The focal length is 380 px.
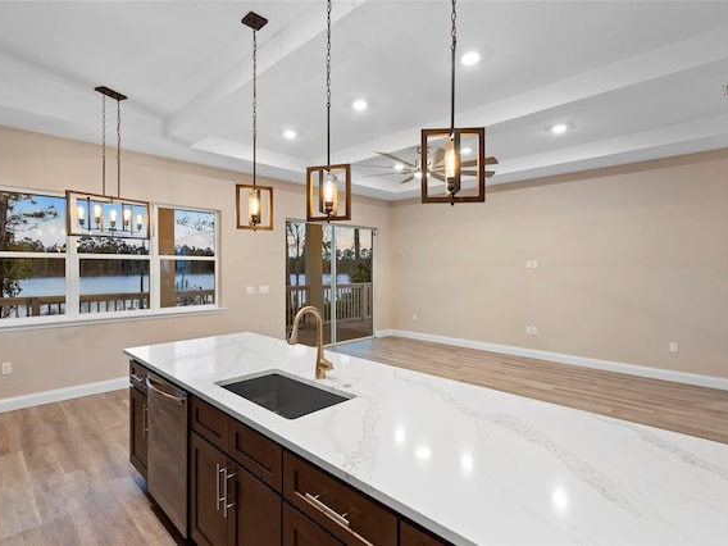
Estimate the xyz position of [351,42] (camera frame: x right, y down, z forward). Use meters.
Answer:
(-0.08, -1.51, 2.51)

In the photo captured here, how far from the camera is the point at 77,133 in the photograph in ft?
12.8

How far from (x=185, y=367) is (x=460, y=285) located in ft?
18.4

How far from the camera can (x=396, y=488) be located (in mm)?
971

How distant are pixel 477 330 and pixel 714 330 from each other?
303cm

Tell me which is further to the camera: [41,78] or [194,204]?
[194,204]

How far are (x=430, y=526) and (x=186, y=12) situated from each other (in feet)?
10.4

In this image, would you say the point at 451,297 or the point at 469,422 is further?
the point at 451,297

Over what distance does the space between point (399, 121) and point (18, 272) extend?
14.2ft

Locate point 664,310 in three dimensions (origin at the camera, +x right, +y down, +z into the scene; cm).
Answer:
(387, 49, 508)

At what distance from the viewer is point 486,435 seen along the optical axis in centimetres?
129

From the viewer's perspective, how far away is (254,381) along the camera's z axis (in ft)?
6.62

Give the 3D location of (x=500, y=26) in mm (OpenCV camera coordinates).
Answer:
(908, -1650, 2590)

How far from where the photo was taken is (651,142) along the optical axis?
459 cm

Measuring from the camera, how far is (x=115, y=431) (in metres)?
3.30

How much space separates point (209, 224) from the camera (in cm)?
534

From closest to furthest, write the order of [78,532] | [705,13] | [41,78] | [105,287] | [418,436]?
[418,436], [78,532], [705,13], [41,78], [105,287]

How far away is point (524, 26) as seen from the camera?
103 inches

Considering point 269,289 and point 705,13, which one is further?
point 269,289

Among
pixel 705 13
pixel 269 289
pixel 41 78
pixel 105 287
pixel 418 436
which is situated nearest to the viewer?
pixel 418 436

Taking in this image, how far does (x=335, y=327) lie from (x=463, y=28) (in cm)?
543

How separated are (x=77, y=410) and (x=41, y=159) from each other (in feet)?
8.56

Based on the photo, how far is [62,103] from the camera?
347 cm
